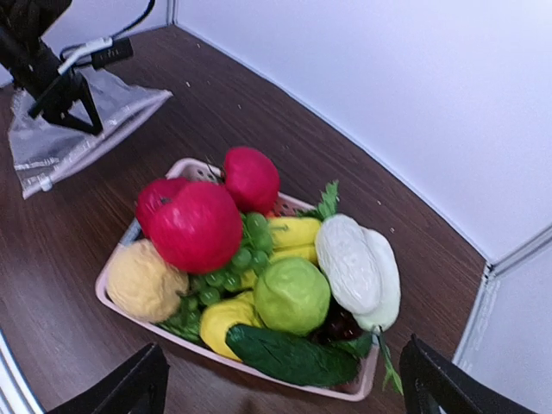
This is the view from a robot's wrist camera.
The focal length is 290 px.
Suppose a robot drags the bag near (50, 153) a little to the right. Relative to the image, is that toward the centre or away from the centre?
Options: away from the centre | toward the centre
toward the centre

In which direction, right or left, would the bag near (50, 153) travel across the frame if it were brought toward the middle?
Options: left | right
right

